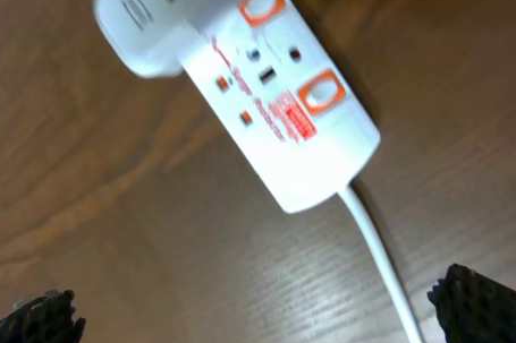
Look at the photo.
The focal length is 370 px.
end effector tip to the white adapter at (213, 24) distance: 13 centimeters
